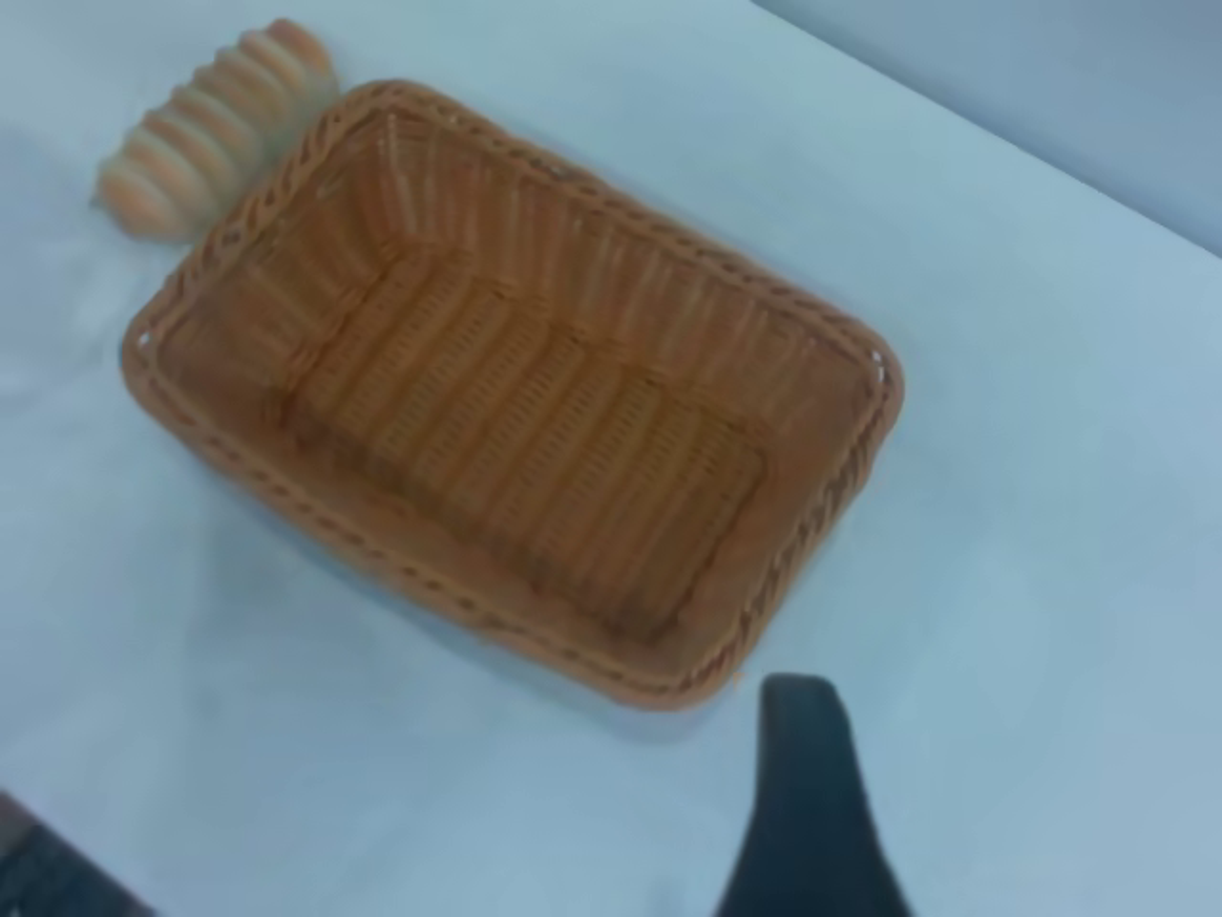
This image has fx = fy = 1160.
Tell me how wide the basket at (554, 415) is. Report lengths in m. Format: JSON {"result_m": 0.288}
